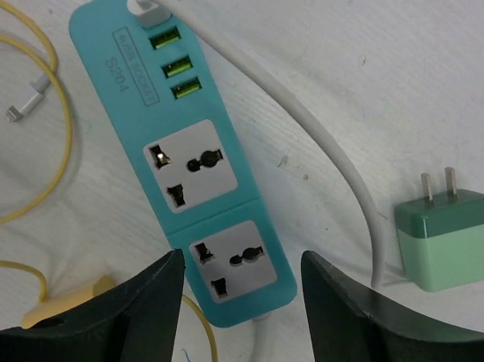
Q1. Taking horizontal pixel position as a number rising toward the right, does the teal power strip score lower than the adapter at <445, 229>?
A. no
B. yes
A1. B. yes

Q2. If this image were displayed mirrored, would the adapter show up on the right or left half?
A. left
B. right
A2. A. left

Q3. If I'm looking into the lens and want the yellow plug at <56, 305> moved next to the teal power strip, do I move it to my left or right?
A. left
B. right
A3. A. left

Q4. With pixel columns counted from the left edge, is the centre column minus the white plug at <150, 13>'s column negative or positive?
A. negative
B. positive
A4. B. positive

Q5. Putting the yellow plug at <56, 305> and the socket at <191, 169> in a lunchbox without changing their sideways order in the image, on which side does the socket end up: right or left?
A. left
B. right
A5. B. right

